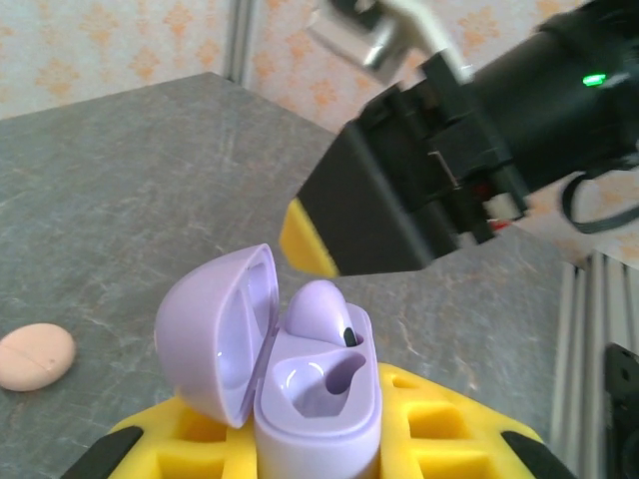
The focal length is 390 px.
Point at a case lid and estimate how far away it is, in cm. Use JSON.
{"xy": [216, 318], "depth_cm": 5.8}
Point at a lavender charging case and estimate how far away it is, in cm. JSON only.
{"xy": [230, 358], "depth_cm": 6.6}
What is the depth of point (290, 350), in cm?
7.3
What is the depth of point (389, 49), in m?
0.166
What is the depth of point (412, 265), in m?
0.141
